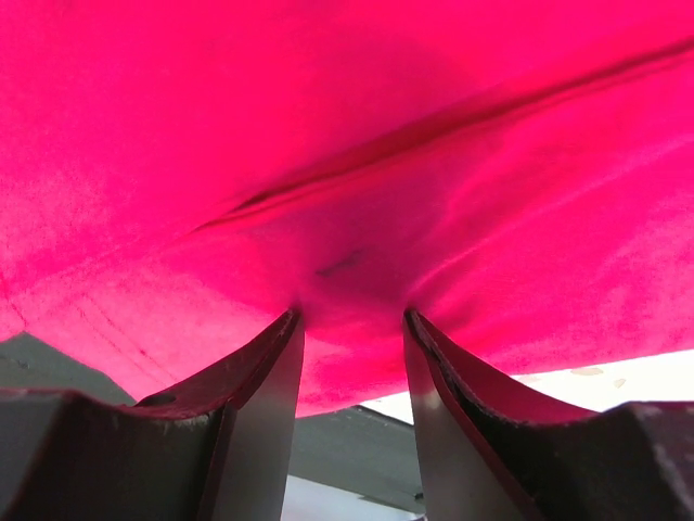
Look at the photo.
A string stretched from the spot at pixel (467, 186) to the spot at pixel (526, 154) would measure 1.5 cm.
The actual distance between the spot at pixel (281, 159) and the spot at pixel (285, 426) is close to 7.0 cm.
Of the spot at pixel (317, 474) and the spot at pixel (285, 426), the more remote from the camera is the spot at pixel (317, 474).
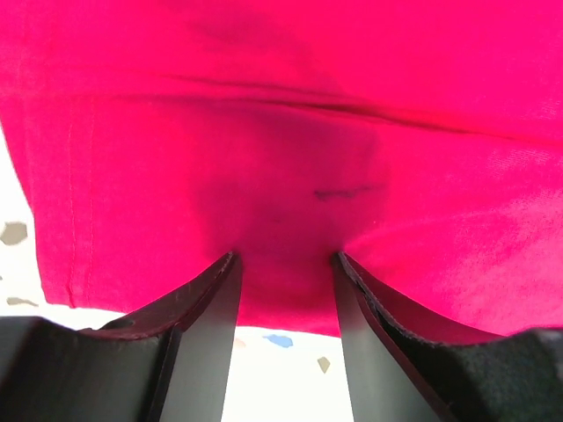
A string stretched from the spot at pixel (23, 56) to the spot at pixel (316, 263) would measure 12.5 cm.
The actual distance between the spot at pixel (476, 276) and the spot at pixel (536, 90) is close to 7.3 cm.
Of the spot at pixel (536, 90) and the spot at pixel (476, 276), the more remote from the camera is the spot at pixel (476, 276).
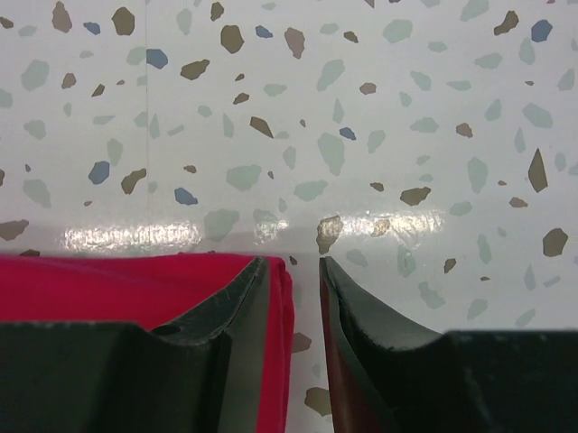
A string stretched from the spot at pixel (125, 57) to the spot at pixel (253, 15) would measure 8.7 cm.
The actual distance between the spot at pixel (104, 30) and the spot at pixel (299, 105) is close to 13.6 cm.
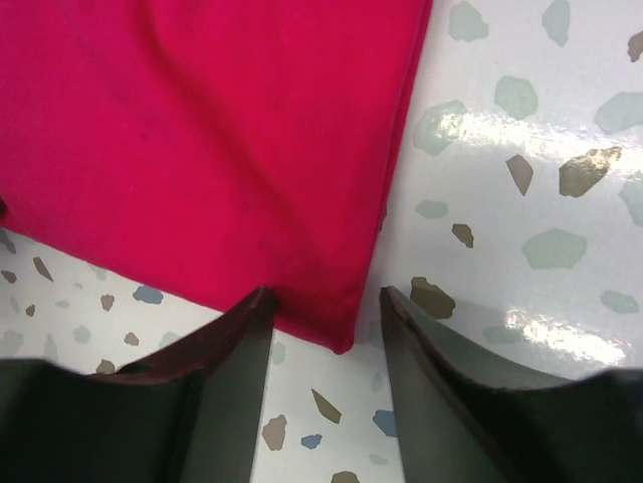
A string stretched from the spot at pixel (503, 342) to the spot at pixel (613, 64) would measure 9.8 cm.
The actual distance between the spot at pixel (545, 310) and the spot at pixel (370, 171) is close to 8.0 cm.
